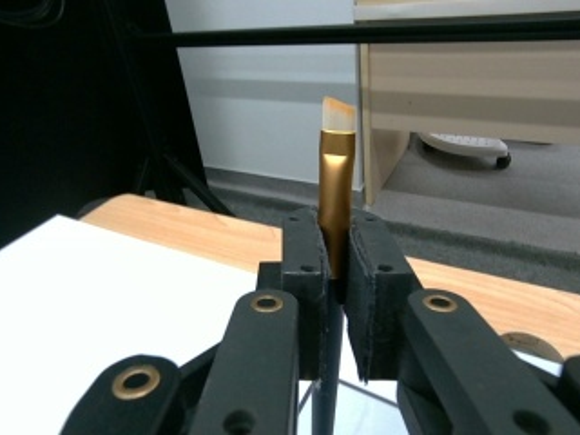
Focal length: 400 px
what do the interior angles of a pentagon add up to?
540 degrees
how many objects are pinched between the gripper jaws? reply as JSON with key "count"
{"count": 1}
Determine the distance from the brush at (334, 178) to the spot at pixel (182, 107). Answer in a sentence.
The vector from the brush at (334, 178) to the spot at pixel (182, 107) has a length of 1.41 meters.
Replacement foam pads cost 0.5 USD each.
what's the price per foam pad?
0.5 USD
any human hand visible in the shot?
No, none visible
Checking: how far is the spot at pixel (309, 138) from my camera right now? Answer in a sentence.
Looking through the camera, the spot at pixel (309, 138) is about 1.47 meters away.
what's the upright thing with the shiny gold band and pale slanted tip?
A brush
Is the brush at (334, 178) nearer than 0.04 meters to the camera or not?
no
